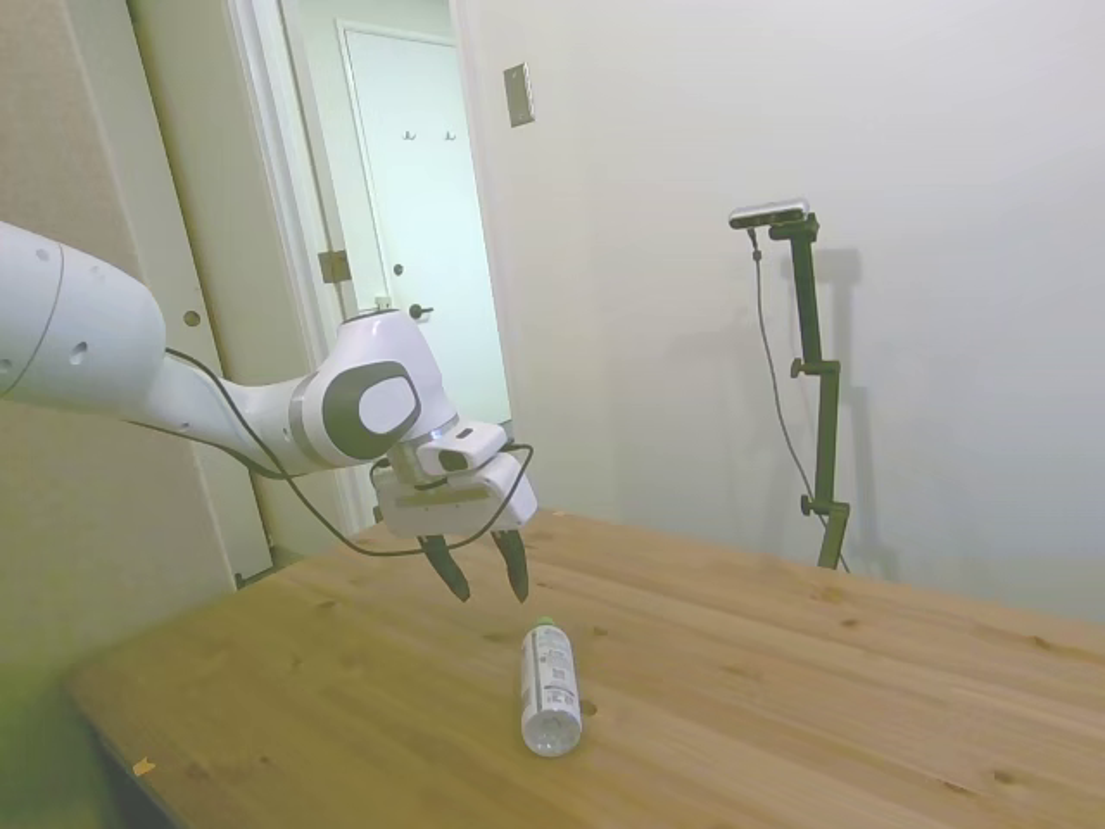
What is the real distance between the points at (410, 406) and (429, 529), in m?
0.18
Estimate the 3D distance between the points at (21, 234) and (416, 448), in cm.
36.5
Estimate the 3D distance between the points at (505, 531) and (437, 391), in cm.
16.5
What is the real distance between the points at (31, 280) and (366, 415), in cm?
26.4
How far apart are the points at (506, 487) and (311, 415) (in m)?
0.20
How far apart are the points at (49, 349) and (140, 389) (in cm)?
6.9
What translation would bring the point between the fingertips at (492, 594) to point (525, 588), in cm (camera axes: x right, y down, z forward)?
3.9, -1.5, -2.6
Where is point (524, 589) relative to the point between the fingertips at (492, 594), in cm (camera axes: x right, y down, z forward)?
3.8, -1.4, -2.9
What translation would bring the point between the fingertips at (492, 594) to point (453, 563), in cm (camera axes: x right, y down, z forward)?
-4.8, -3.4, 1.0
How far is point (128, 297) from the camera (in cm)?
46.1
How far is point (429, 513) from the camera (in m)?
0.76
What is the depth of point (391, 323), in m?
0.68
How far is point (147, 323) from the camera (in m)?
0.47
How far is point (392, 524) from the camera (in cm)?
79.9
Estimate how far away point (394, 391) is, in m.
0.64
